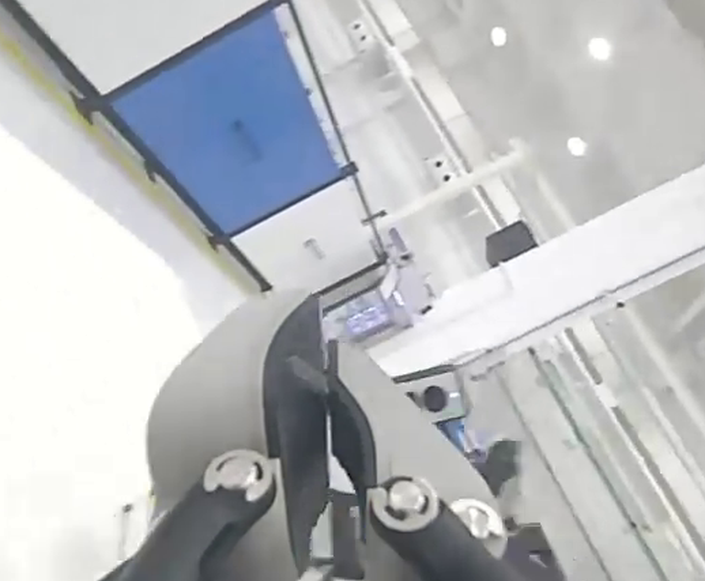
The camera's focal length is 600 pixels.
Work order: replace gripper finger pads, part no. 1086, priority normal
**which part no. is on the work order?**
The work order lists part no. 1086.

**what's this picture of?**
A tilted wrist-camera view of a grey and black gripper in a bright indoor space, with a blue panel among white ones behind it.

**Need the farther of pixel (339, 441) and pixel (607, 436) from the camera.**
pixel (607, 436)

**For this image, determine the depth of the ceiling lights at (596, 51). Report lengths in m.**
4.16 m

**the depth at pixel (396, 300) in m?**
3.76 m

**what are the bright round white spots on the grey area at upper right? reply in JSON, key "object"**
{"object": "ceiling lights"}

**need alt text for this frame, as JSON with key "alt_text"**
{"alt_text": "Tilted view past a robot gripper's fingers toward framed blue and white panels and a bright, lit interior"}

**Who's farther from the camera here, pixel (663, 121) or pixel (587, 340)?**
pixel (587, 340)

